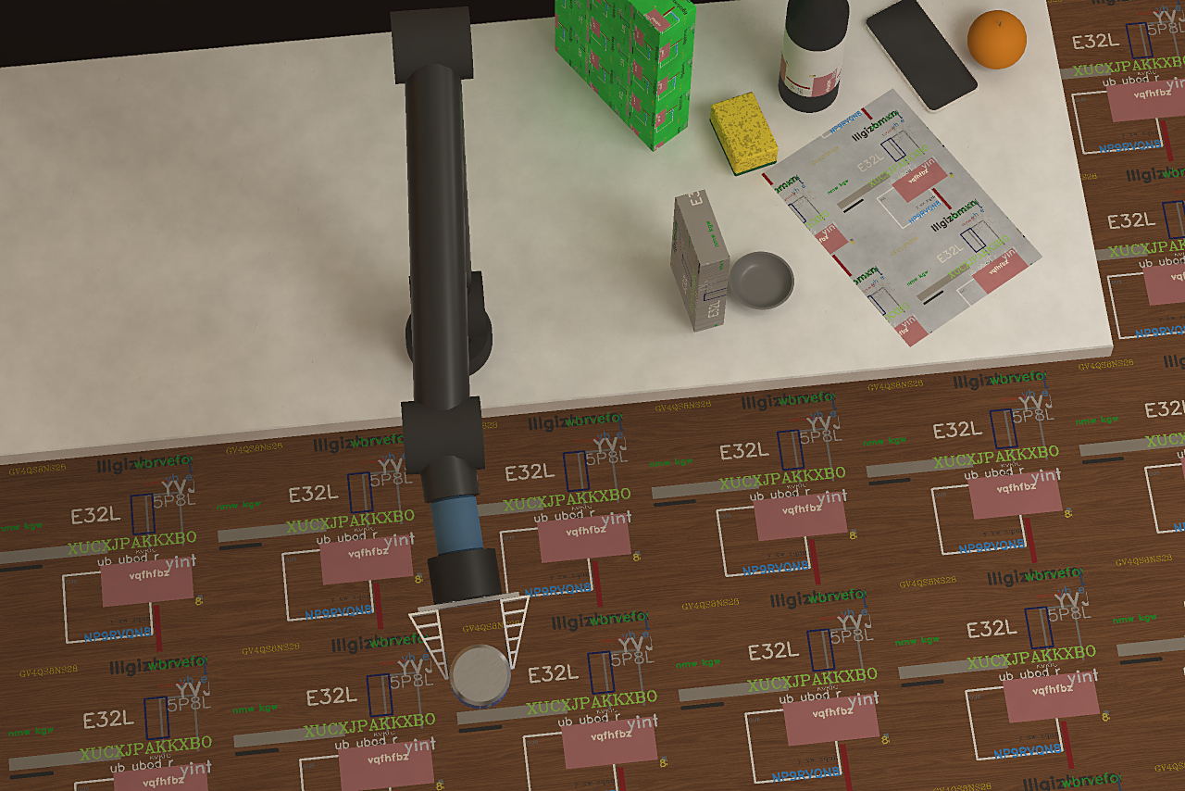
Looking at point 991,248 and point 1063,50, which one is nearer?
point 991,248

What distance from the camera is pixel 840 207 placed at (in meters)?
4.600

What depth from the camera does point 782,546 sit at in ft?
16.673

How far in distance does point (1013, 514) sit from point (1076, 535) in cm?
9.1

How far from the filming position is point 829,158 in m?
4.630

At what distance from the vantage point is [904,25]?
4.705 m

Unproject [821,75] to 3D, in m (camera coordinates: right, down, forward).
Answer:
(0.283, -0.395, 4.576)

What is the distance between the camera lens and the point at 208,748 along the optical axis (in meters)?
4.945

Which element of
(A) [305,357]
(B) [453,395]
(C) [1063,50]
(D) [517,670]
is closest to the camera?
(B) [453,395]

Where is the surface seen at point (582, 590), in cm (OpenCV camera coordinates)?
(-1.3, 26.5, 505.0)

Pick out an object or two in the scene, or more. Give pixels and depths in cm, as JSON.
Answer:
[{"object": "phone", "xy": [921, 56], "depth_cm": 468.6}, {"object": "box", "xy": [699, 260], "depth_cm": 436.7}]

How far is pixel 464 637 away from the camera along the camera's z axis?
5.018 metres

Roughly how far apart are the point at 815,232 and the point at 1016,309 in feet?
0.873

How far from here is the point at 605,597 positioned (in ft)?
16.555

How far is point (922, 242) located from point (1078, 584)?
707 mm

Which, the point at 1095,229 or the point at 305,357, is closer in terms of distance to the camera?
the point at 305,357

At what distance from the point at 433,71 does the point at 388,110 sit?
58.6 cm

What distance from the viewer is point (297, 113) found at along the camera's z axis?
15.248 ft
